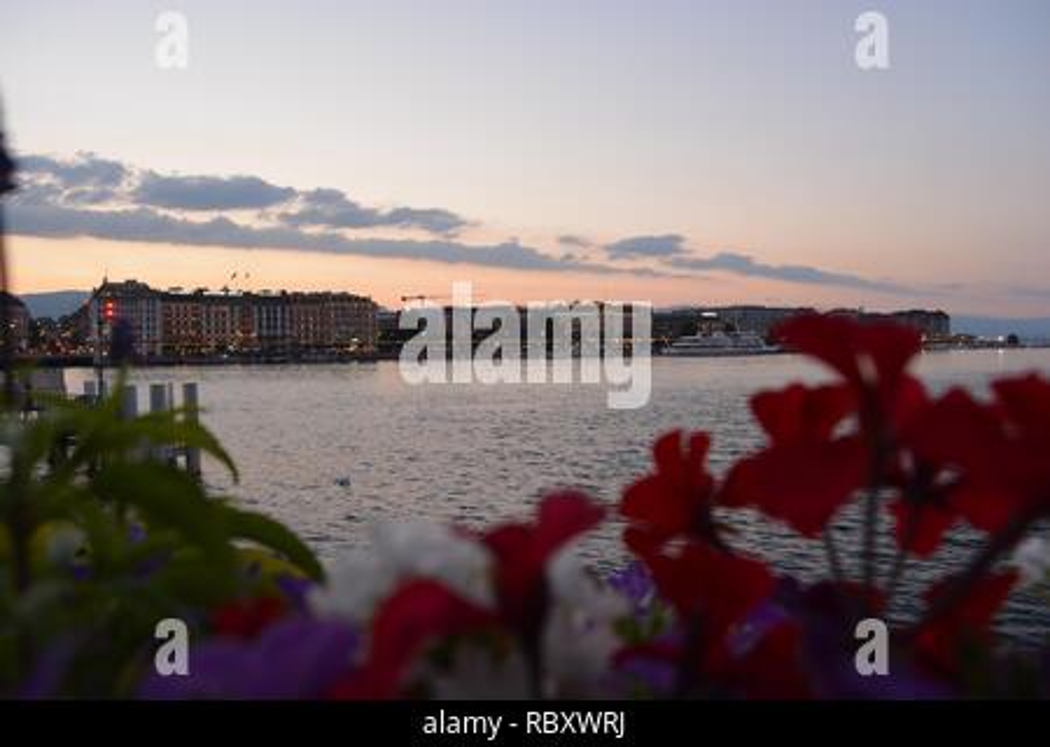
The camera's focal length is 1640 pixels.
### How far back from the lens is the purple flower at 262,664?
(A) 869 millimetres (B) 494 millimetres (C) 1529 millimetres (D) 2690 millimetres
(B)

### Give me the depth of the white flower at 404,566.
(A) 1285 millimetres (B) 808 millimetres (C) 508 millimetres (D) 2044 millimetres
(C)

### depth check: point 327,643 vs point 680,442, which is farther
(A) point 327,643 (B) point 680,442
(B)

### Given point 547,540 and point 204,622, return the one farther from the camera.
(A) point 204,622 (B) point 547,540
(A)

